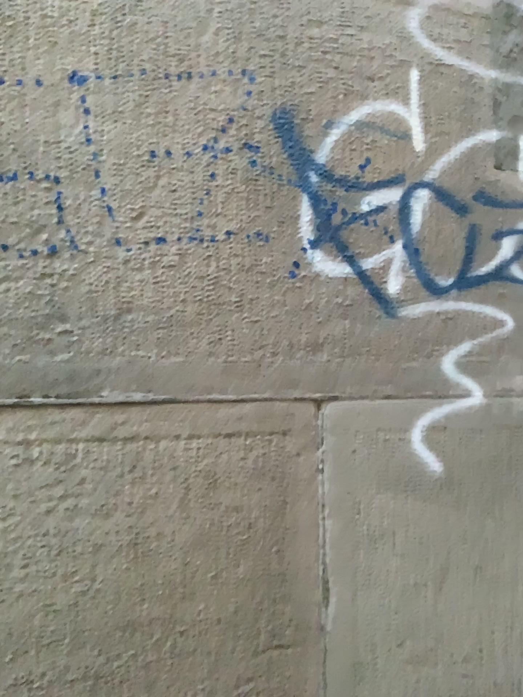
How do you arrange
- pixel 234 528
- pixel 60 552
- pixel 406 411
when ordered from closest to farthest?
pixel 60 552 < pixel 234 528 < pixel 406 411

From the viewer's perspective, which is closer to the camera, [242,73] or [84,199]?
[84,199]

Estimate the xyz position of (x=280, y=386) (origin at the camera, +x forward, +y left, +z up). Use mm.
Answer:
(1128, -40, -90)

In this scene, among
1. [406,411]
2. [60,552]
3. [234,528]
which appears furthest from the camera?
[406,411]

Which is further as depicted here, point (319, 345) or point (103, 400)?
point (319, 345)

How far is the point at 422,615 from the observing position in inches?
46.6

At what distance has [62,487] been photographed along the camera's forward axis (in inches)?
40.0

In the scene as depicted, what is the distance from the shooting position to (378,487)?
3.83 feet

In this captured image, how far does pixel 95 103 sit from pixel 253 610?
991 millimetres

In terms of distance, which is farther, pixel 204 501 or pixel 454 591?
pixel 454 591

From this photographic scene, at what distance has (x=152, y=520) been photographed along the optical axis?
3.44 feet

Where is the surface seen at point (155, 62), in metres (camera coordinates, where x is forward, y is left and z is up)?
(1.08, 0.20, 0.53)

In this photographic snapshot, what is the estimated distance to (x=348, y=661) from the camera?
1148 millimetres

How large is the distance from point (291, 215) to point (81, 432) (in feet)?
1.89

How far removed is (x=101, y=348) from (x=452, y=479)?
0.77m

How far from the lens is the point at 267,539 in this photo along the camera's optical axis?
111 cm

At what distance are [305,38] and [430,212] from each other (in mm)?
439

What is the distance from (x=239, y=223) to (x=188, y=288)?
0.54 feet

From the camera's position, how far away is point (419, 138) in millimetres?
1217

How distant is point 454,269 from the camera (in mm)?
1232

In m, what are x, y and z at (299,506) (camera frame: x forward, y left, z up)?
(1.12, -0.08, -0.32)

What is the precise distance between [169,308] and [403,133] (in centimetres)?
62

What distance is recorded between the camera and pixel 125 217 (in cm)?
106
